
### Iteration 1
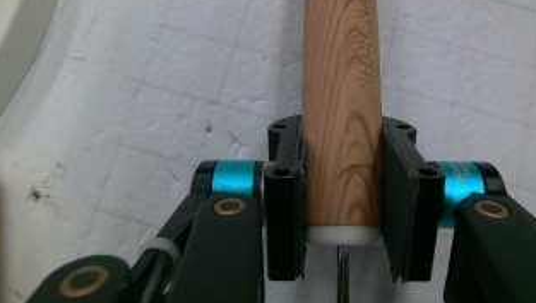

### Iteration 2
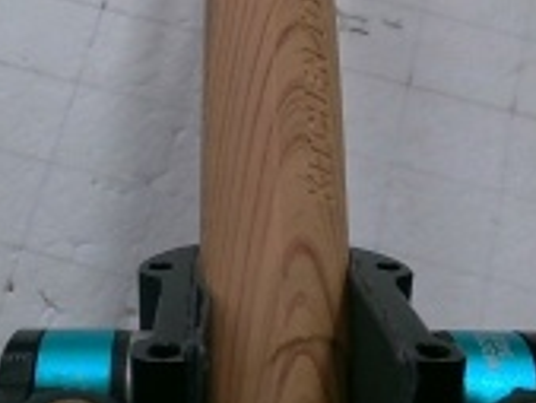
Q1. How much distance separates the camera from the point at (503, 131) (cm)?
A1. 15.9

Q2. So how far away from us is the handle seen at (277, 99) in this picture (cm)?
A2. 8.6

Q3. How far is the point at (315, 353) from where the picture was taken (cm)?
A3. 8.5

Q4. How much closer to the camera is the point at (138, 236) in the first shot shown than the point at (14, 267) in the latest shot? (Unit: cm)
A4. 2.4

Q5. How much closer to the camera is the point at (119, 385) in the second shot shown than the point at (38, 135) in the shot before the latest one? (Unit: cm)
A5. 4.2

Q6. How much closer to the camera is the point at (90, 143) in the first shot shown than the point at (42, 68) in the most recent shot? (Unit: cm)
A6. 3.5

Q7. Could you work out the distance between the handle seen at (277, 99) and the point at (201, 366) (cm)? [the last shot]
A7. 3.4

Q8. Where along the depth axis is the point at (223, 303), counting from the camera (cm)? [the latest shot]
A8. 8.8

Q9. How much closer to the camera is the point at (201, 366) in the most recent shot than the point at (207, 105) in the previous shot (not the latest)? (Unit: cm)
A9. 3.9

